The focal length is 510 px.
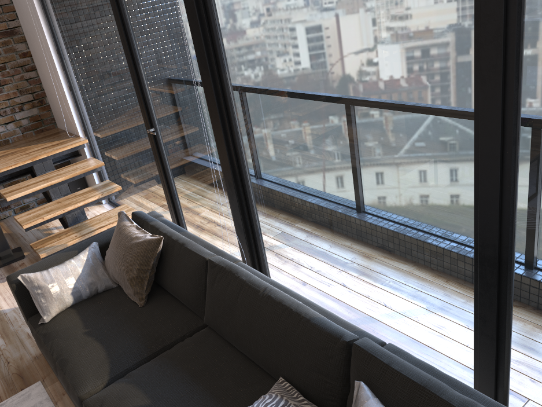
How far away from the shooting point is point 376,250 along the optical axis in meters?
2.33

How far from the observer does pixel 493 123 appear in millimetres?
1600

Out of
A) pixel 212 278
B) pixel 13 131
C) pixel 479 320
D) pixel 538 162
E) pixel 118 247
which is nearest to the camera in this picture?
pixel 538 162

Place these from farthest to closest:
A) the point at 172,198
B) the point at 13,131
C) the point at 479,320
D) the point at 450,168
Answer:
the point at 13,131, the point at 172,198, the point at 479,320, the point at 450,168

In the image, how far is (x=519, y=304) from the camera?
183cm

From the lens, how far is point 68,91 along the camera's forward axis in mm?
4841

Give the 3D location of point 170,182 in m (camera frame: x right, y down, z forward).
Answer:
(-0.76, -0.16, 3.88)

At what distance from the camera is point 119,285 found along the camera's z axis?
121 inches

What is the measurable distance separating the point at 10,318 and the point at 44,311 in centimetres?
102

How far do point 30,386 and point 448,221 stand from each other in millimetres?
2486

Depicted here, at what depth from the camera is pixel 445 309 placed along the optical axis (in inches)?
83.9

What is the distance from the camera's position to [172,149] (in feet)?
11.9

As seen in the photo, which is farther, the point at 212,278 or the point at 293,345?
the point at 212,278

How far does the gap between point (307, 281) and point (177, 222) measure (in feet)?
4.93

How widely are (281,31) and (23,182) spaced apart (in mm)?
3323

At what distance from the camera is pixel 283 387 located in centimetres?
202

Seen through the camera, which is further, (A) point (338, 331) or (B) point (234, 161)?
(B) point (234, 161)

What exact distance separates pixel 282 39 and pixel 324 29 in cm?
27

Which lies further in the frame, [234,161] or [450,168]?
[234,161]

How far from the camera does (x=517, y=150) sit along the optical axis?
63.4 inches

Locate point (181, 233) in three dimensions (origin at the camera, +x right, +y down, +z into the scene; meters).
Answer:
(-0.54, 0.18, 3.07)

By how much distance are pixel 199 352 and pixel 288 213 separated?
0.86 m

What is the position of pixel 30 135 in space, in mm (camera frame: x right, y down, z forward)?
(-2529, -717, 5376)
